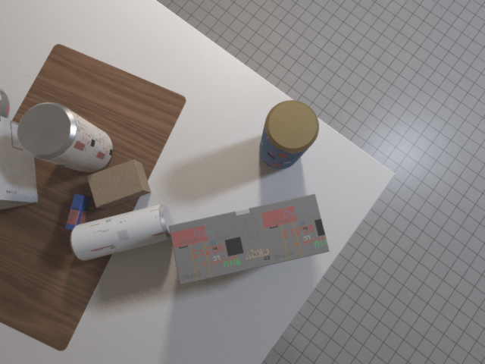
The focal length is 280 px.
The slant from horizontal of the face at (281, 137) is 0°.
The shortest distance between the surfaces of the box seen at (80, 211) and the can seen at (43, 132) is 36 mm.
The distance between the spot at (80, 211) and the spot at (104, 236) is 74 mm.
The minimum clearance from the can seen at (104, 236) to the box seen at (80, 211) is 5 mm.
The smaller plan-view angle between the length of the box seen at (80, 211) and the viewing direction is 11°.
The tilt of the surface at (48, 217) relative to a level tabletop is 0°.
